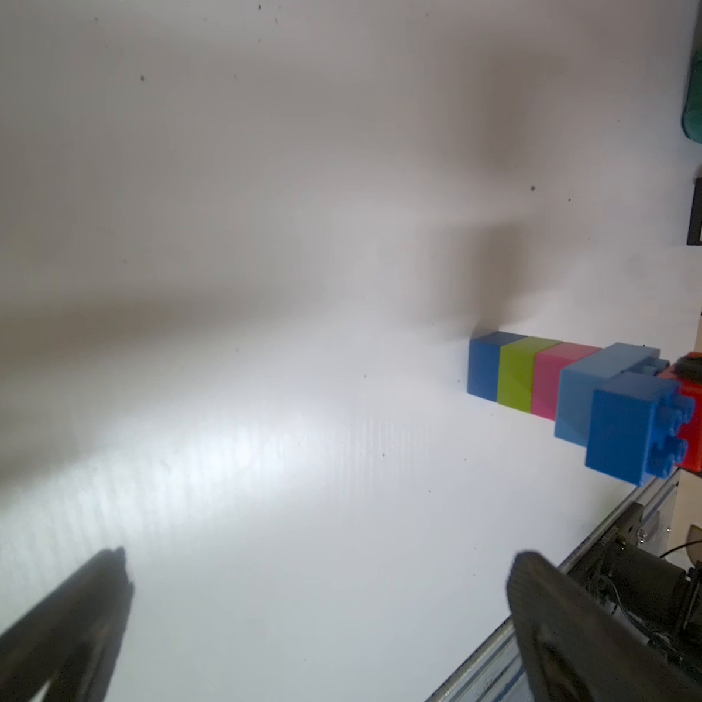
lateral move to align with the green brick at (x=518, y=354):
right by 10.4 cm
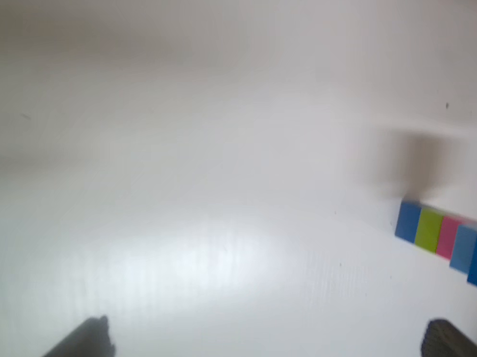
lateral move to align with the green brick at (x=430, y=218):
right by 13.6 cm
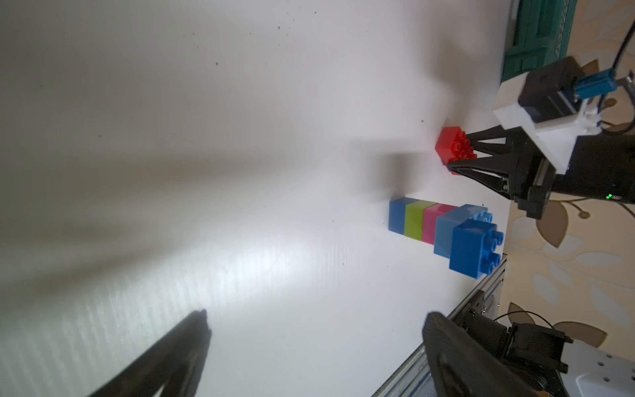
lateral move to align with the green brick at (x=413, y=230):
right by 9.7 cm
